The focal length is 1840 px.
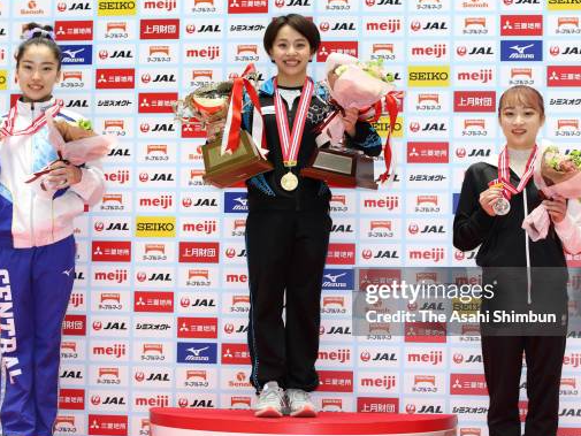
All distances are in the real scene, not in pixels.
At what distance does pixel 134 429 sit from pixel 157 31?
210cm

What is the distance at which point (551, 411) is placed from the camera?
24.9 feet

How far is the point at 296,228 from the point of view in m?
7.89

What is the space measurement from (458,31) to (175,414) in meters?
2.72

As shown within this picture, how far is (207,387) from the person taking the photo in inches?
375

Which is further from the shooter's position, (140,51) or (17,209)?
(140,51)

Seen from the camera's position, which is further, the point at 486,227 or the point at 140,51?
the point at 140,51

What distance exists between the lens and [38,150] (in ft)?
27.1

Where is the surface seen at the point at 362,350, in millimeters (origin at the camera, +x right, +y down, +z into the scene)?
(371, 676, 9413)

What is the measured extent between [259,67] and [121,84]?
2.49ft

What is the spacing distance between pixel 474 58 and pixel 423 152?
55cm

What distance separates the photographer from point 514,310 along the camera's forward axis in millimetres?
7523

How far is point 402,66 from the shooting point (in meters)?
9.53

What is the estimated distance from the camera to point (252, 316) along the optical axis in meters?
8.06

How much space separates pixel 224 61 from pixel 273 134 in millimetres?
1842

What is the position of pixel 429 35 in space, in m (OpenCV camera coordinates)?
(0.72, -0.94, 9.51)

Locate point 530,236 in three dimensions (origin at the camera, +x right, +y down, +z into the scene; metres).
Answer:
(1.00, 0.08, 7.68)

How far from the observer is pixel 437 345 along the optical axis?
9350 millimetres

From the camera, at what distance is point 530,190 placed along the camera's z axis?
25.7 ft

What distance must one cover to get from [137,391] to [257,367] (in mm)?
1817
